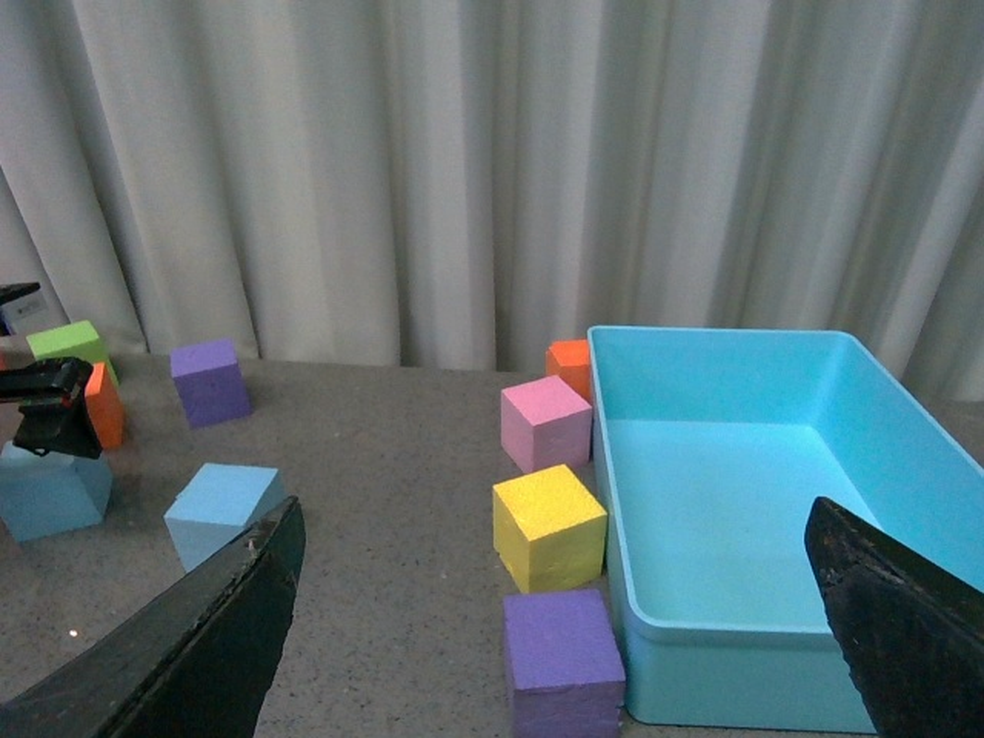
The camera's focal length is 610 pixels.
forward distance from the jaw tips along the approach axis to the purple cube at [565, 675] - 0.116 m
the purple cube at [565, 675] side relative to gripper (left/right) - right
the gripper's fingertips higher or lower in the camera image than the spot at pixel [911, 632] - higher
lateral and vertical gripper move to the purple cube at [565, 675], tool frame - right by 0.028 m / down by 0.217 m
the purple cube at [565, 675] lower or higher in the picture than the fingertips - lower
